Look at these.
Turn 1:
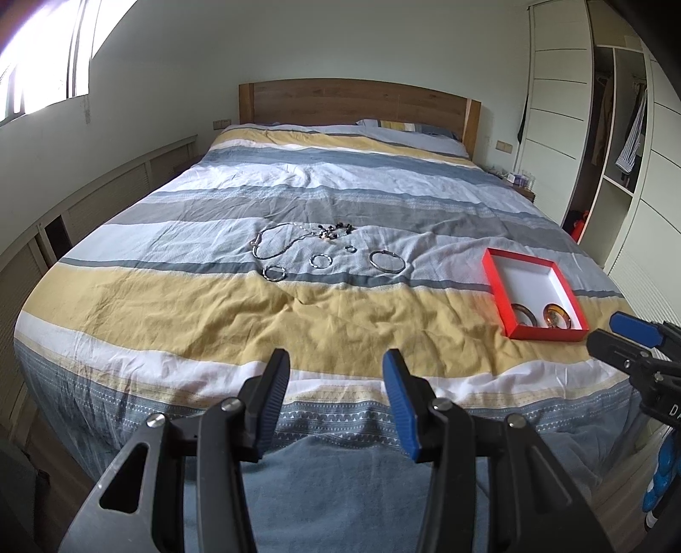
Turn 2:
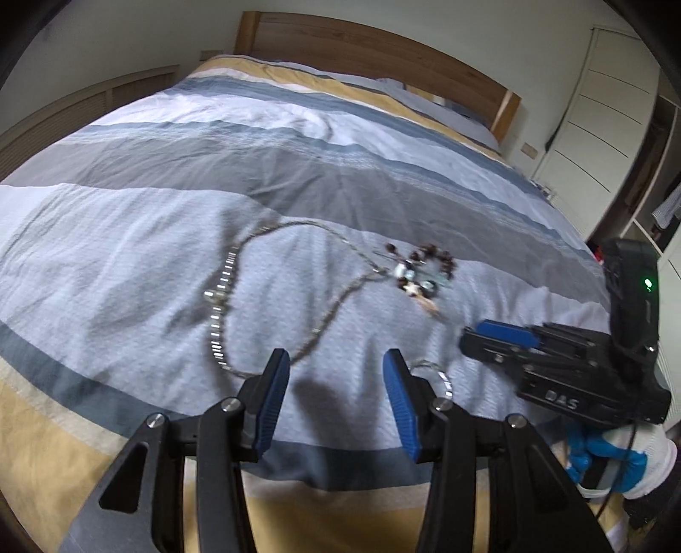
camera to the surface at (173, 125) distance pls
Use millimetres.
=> 331 mm
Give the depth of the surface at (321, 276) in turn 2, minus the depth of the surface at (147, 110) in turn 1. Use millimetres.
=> -883 mm
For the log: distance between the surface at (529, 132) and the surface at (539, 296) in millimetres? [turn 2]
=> 1965 mm
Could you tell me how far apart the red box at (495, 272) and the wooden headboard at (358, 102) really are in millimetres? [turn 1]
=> 1735 mm
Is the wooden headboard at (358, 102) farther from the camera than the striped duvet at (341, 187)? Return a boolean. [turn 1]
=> true
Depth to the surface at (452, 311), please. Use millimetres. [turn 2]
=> 199 mm
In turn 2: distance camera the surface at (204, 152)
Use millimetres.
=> 270 mm
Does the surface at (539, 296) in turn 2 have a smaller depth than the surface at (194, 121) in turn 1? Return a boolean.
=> true
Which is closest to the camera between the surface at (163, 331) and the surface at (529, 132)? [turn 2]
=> the surface at (163, 331)
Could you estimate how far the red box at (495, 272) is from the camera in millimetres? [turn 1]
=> 424 mm
